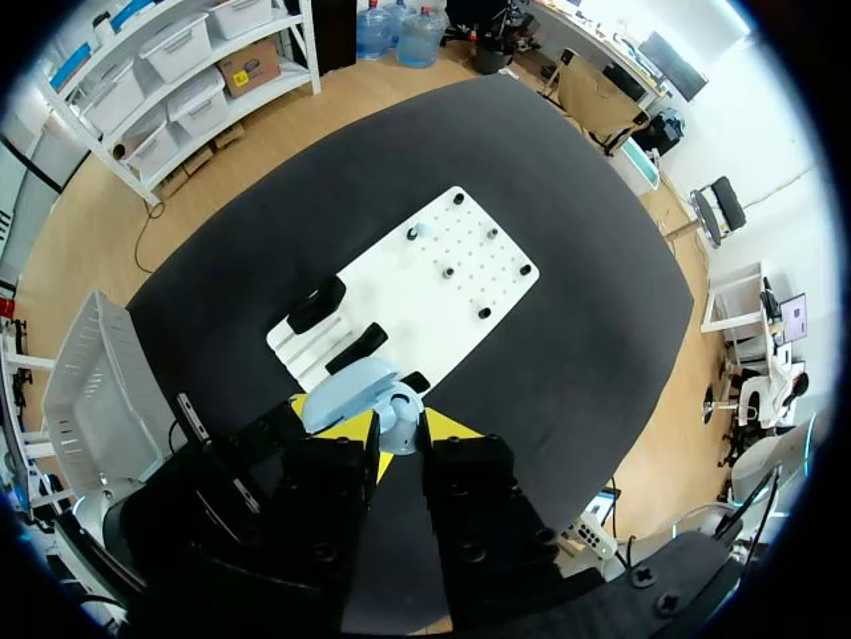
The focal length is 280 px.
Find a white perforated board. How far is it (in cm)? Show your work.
Pixel: (400, 289)
Endpoints: (360, 256), (452, 367)
Size in the image = sqrt((452 - 360)**2 + (367 - 256)**2) = 144 px
True size ~ 15.6 cm
Depth = focal length * true size / size in the image = 280 * 15.6 / 144 = 30.3 cm
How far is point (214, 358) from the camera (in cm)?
27.0
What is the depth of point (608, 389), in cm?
32.2
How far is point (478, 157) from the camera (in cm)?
35.9
